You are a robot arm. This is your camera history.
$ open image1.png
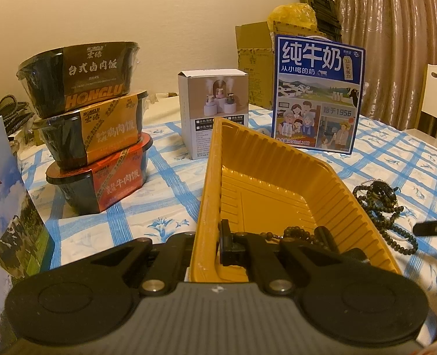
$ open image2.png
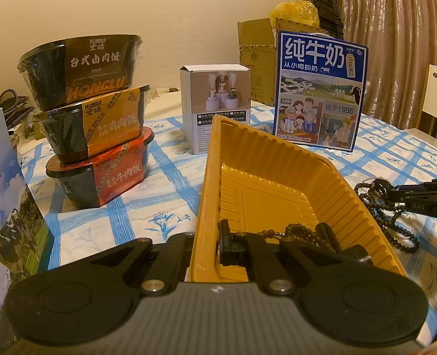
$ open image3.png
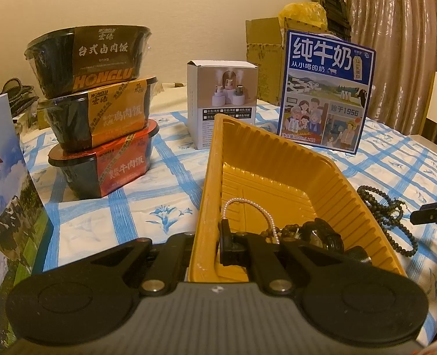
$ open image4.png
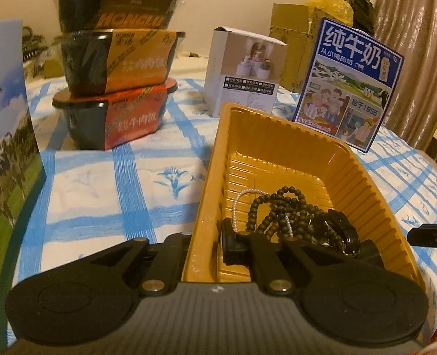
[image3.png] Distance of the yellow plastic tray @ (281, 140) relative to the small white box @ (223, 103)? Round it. 7 inches
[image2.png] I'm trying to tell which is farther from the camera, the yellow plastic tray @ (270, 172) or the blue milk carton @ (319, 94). The blue milk carton
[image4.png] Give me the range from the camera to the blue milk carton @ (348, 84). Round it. 16 inches
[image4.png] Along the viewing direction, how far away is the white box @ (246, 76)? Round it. 15 inches
